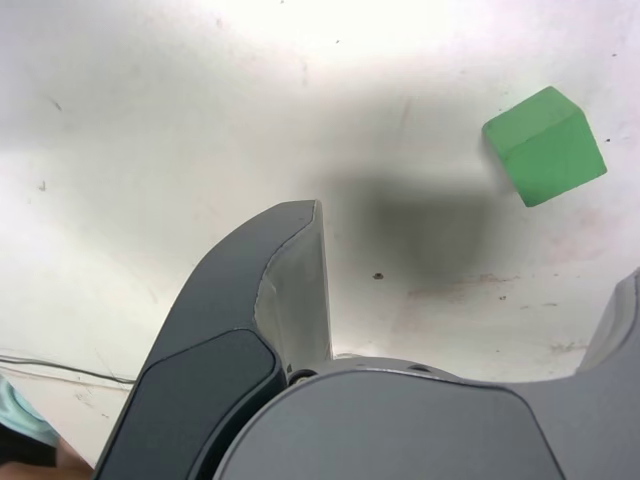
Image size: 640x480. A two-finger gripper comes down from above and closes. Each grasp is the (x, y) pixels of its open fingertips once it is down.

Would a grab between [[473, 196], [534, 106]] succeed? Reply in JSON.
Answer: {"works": false, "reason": "finger_hits_object"}

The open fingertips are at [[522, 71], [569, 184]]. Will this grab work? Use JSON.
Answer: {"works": true}

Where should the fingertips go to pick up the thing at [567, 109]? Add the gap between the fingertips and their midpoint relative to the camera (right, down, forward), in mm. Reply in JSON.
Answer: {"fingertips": [[480, 169], [594, 107]], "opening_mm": 63, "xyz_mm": [122, -57, 218]}

